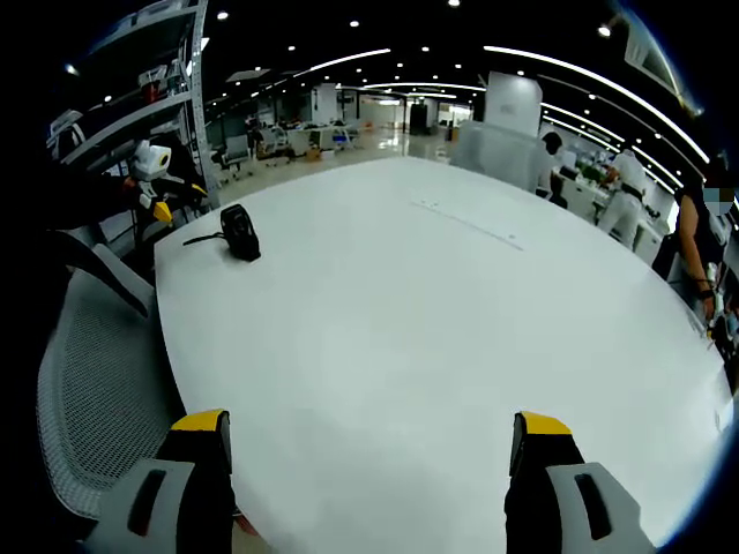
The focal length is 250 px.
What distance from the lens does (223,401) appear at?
0.20 metres

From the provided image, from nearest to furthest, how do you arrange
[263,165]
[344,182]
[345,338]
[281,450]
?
[281,450], [345,338], [344,182], [263,165]

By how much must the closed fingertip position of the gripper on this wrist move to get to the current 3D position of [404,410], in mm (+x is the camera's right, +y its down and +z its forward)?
(25, 44, 78)

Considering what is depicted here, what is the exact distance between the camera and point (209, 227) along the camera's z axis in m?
0.49

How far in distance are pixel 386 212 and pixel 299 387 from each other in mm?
380

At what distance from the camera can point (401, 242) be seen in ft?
1.31

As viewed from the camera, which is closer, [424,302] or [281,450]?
[281,450]

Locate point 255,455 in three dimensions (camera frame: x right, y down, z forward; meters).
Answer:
(-0.103, 0.142, 0.163)

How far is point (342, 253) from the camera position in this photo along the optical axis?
376mm

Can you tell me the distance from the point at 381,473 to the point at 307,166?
12.597 ft

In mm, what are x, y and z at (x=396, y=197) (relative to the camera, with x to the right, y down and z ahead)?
(56, -226, 544)

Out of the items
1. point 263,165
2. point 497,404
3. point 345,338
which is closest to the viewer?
point 497,404

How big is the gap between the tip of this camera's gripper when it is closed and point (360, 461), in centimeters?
9.0

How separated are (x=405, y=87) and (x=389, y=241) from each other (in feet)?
21.43

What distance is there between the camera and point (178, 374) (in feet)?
0.69

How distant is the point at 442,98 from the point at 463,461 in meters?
6.48

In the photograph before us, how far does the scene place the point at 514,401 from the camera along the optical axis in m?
0.20

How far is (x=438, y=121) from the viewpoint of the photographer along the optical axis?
180.49 inches

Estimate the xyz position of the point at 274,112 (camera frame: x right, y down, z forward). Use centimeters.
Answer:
(-222.9, -410.7, 407.8)

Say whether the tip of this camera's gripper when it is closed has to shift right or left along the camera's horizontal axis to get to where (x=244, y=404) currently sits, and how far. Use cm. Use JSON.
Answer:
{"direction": "left", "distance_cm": 13.0}

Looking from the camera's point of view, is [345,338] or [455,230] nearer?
[345,338]

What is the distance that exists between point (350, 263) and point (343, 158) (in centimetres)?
387.7

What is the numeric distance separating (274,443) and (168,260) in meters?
0.46

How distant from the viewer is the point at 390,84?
4408mm

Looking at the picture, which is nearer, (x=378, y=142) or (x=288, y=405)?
(x=288, y=405)

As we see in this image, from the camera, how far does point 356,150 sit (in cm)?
397.7

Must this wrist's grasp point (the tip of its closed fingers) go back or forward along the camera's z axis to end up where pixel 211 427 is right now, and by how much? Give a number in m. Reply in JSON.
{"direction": "back", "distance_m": 0.049}
